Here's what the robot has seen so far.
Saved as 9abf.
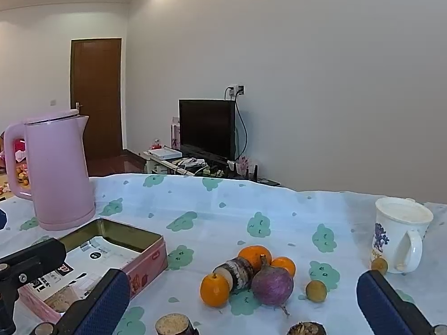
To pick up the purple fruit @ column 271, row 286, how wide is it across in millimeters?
Approximately 50 mm
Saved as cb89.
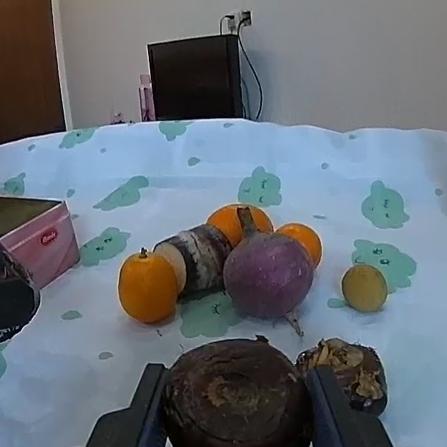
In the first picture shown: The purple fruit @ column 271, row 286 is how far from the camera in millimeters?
Approximately 301 mm
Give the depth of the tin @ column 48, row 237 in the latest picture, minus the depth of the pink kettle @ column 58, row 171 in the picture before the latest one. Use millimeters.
-144 mm
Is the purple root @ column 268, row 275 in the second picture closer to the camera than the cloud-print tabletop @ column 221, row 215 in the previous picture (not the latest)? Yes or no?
Yes
